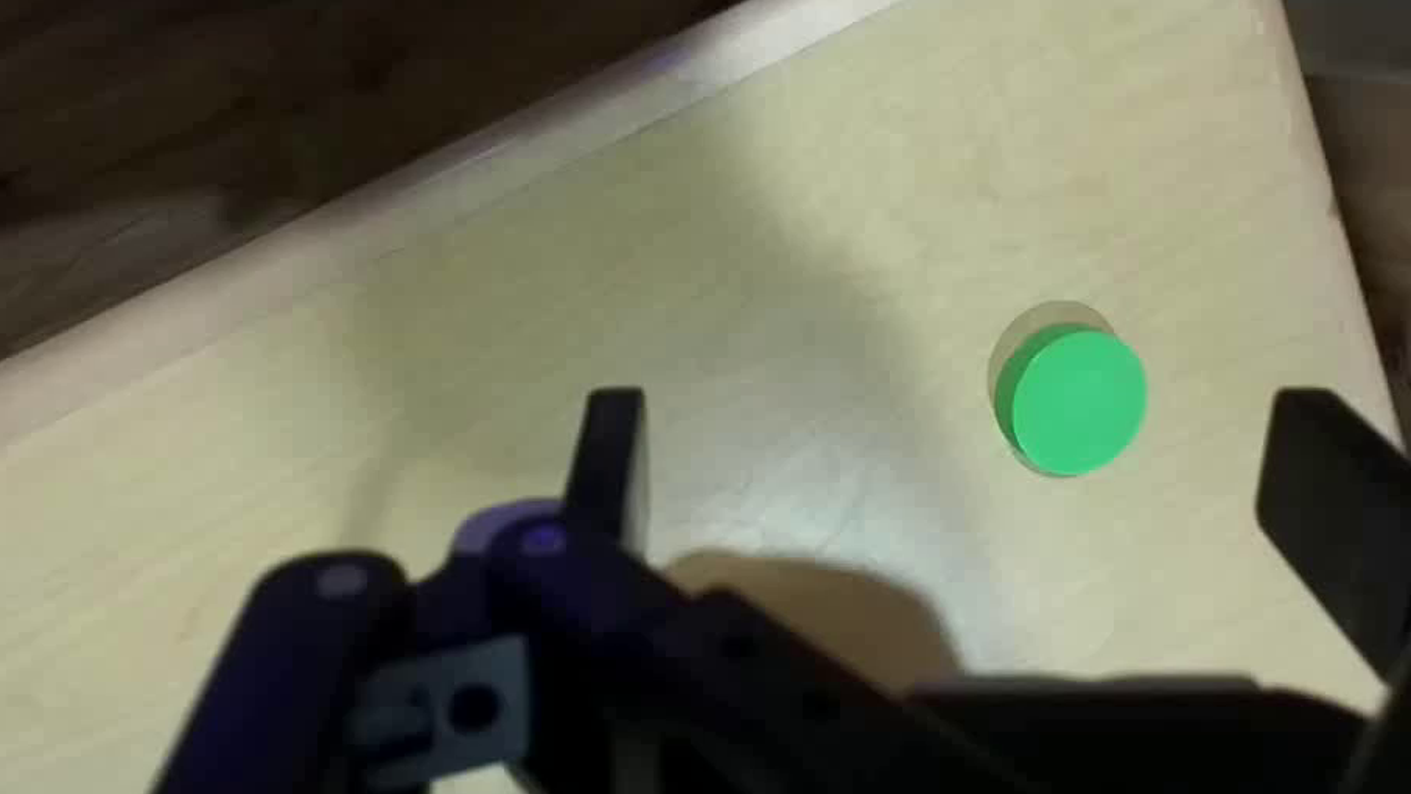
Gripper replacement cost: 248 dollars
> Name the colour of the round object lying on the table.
The round object is bright green.
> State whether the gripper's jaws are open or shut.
Open
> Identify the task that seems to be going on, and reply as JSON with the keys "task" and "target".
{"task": "reaching to pick up an object", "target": "green round object on the table"}
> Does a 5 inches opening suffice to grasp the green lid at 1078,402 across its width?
yes
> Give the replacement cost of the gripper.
248 dollars
